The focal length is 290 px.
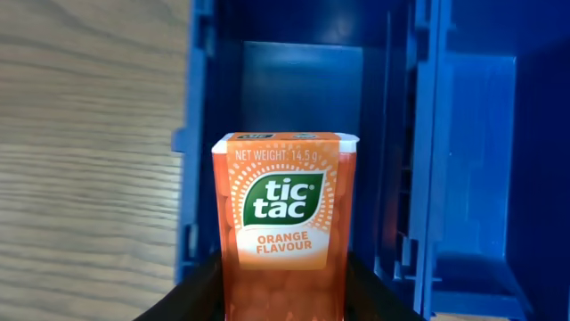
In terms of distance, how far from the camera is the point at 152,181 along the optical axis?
0.670 feet

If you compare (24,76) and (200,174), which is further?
(24,76)

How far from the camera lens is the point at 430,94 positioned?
11.4cm

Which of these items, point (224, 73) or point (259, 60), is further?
point (259, 60)

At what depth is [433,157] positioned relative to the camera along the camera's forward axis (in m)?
0.115

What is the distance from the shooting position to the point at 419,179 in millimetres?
116

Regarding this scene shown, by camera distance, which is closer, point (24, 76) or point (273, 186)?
point (273, 186)

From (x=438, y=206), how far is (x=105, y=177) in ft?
0.683

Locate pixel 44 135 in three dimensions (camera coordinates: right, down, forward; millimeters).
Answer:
(-168, -19, 204)

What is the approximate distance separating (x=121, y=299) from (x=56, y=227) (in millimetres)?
69

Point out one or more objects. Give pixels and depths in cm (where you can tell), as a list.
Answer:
- orange mint box (285, 222): 8.0 cm
- blue tray (403, 134)

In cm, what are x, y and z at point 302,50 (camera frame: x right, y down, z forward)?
(1.5, -7.6, 19.7)

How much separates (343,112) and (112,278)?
0.655 ft

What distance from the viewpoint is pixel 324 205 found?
0.079 m

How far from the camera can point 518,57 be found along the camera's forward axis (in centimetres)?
19.2

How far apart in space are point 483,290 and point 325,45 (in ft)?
0.607

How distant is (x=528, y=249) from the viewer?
0.177 m

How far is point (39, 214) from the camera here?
0.204 metres
